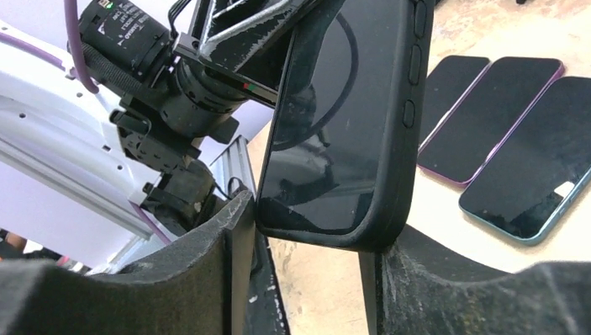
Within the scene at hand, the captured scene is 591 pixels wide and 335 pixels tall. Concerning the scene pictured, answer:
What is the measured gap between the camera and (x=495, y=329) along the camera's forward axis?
0.045m

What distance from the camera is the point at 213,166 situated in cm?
79.7

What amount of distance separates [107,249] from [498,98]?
38.42 inches

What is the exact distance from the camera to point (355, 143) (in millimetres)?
105

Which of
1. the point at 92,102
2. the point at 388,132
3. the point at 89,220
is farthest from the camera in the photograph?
the point at 89,220

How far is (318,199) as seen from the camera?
0.111 meters

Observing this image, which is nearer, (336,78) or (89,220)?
(336,78)

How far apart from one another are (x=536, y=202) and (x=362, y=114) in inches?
8.50

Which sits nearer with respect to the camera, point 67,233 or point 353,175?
point 353,175

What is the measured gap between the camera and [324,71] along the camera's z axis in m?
0.126

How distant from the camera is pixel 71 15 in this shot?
0.233 metres

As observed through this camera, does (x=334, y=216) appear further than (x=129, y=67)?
No

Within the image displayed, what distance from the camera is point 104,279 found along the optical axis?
4.3cm

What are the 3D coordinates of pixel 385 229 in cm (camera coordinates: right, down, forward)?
(2.4, 1.6, 9.5)

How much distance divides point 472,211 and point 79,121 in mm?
380

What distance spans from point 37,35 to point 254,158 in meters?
0.414

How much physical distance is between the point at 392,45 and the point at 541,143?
24.0cm

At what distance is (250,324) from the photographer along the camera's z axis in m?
0.407

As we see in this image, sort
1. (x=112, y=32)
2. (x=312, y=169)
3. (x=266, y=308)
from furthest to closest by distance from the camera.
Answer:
(x=266, y=308) → (x=112, y=32) → (x=312, y=169)

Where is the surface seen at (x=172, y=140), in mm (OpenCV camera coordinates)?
(-104, -23, 314)

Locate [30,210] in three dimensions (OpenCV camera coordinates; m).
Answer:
(-0.623, 0.102, 0.877)

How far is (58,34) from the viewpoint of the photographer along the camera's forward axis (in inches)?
24.46
